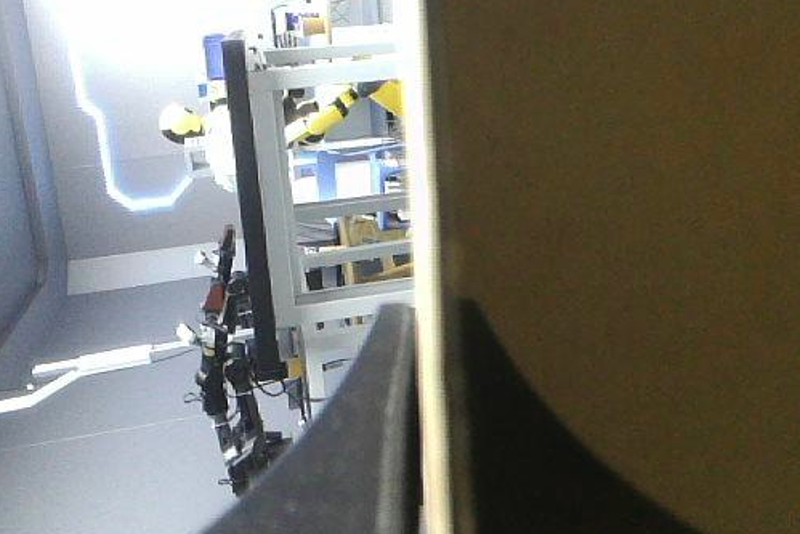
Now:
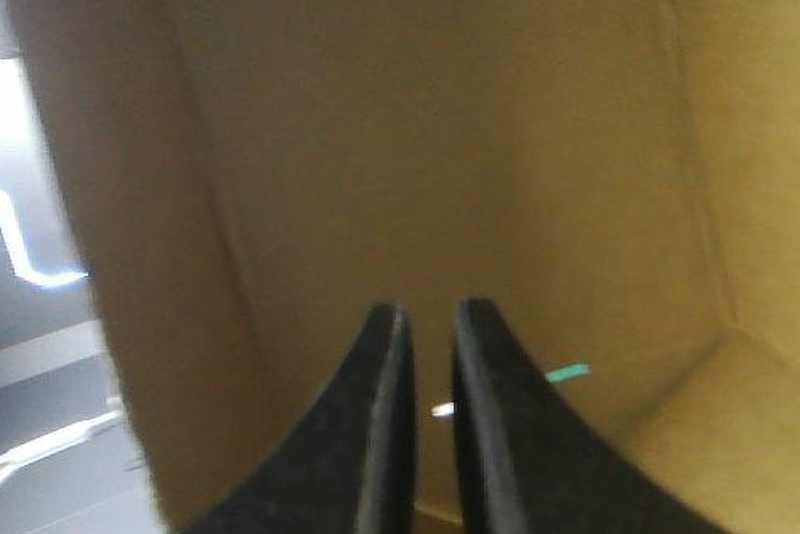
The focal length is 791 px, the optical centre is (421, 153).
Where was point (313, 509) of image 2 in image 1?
on the gripper
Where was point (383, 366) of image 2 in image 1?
on the gripper
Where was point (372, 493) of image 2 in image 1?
on the gripper
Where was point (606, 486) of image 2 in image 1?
on the gripper
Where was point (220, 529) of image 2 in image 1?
on the gripper
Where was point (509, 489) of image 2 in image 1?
on the gripper
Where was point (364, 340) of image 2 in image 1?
on the gripper
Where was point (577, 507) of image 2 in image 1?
on the gripper
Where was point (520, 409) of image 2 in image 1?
on the gripper
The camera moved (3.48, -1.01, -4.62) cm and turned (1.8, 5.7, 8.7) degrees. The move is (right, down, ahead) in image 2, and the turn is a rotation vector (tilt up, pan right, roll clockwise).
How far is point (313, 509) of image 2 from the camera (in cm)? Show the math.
Same point in image 1: it moves with the camera, so can't triangulate
Depth by eye ~ 6.8 cm
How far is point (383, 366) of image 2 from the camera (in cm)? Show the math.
Same point in image 1: it moves with the camera, so can't triangulate
Depth by eye ~ 9.5 cm
